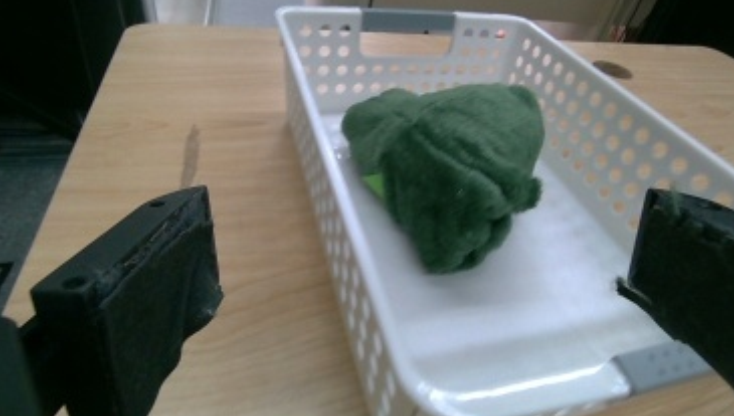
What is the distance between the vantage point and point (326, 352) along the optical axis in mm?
206

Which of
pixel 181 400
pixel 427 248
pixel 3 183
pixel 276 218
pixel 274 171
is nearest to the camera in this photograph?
pixel 181 400

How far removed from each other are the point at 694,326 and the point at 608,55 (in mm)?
593

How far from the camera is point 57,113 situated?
1.203m

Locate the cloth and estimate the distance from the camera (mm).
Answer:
(449, 169), 211 mm

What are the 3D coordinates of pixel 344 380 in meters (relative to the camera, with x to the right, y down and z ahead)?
(-0.010, 0.077, 0.197)

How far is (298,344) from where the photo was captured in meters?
0.207

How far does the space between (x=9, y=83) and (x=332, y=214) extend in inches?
53.12

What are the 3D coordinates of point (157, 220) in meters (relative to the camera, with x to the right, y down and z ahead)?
(-0.036, 0.002, 0.075)

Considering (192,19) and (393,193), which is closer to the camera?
(393,193)

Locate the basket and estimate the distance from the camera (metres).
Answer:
(334, 205), 0.174 metres

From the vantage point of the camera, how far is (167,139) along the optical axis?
308 mm

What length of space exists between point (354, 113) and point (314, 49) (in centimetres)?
7.3

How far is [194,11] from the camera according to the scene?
2.131 metres

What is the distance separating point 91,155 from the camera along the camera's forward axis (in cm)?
28.6

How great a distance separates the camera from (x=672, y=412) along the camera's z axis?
0.669 ft

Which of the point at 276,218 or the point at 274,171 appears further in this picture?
the point at 274,171

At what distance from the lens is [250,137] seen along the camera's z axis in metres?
0.324

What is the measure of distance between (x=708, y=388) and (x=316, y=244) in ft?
0.708
